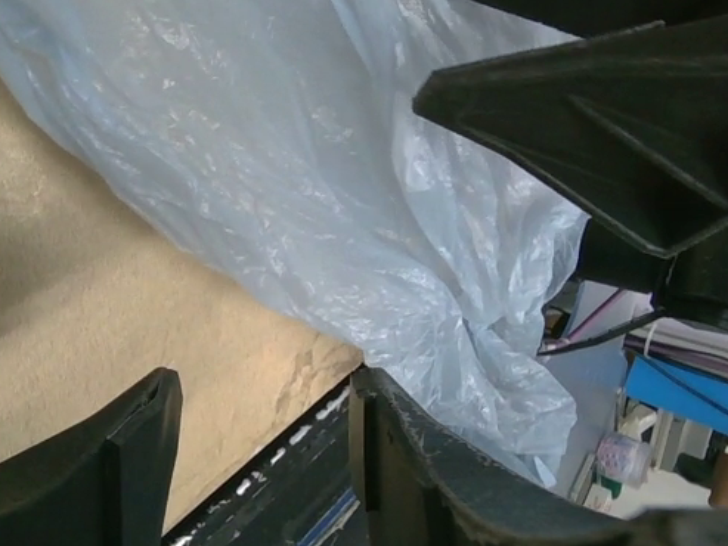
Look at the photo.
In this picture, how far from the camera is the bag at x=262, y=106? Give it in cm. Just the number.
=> 20
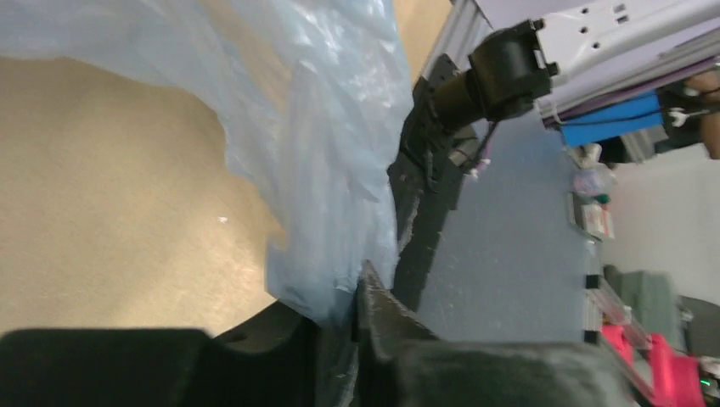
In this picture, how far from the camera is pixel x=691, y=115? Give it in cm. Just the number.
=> 109
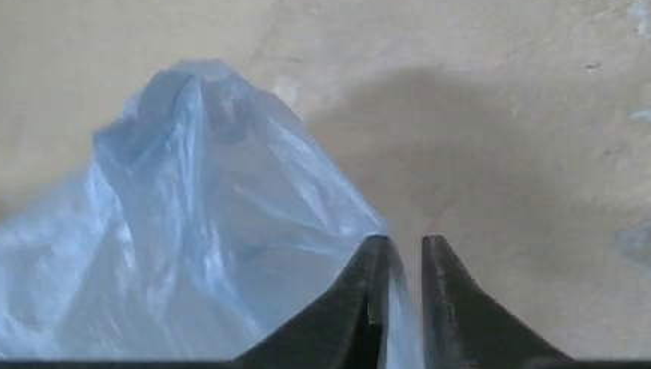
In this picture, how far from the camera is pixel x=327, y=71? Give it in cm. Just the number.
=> 22
